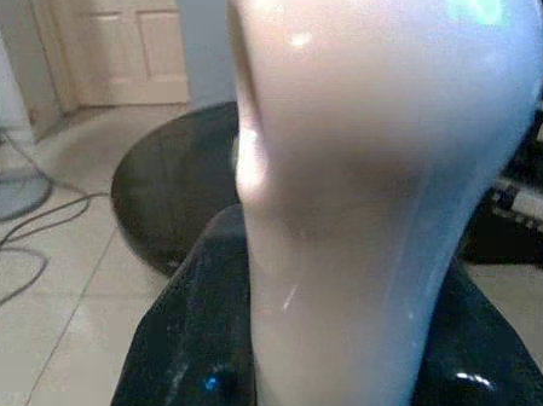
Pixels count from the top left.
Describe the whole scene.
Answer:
A smooth, glossy pale object fills the middle of the view, very close to the camera, with shiny black parts on either side near the bottom. Behind it are a dark rounded surface and a light tiled floor with loose cables on the left. A pale panelled door stands at the back.
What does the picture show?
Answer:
It shows a close-up of a glossy, pale object in a room with a tiled floor and a door in the background.
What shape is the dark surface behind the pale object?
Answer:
Its visible edge is rounded, like a circle or an oval.
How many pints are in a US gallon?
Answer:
There are 8 US pints in a US gallon.
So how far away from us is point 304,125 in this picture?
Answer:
0.060 m
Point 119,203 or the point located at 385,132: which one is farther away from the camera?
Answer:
point 119,203
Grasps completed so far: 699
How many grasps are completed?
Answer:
699 grasps
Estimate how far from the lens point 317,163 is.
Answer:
0.062 m
